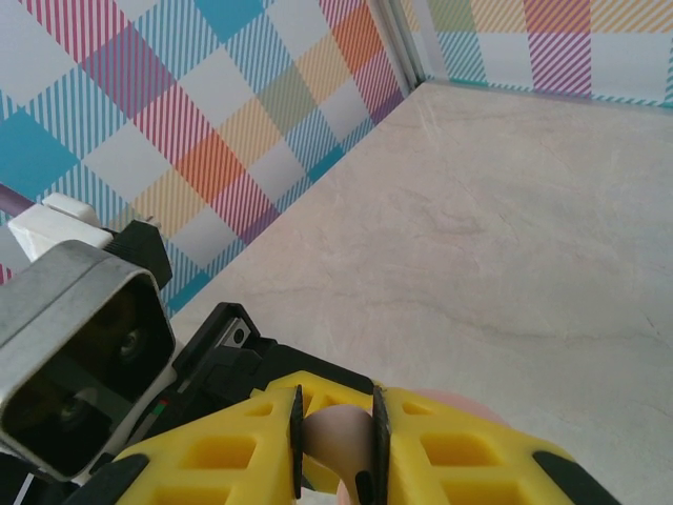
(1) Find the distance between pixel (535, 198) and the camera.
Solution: 49.1 centimeters
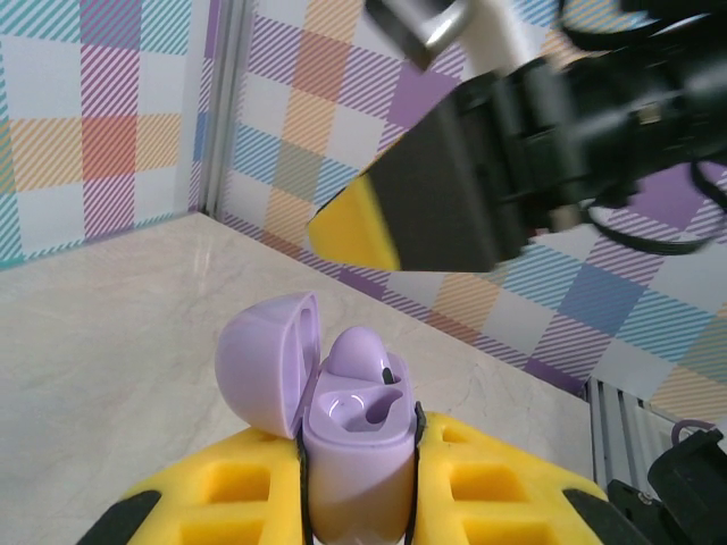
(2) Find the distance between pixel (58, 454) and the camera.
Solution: 35.5 centimeters
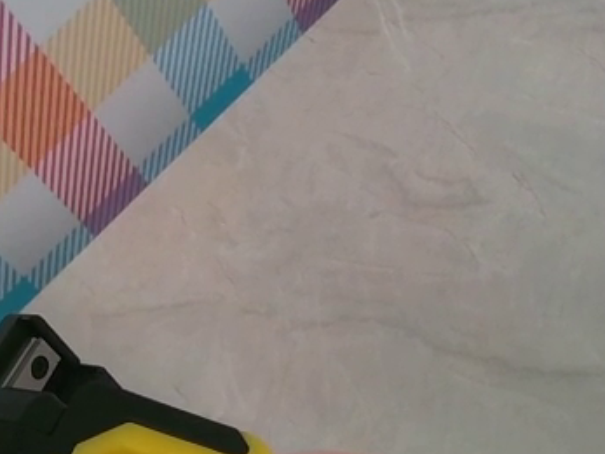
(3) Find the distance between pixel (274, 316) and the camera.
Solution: 52.4 centimeters
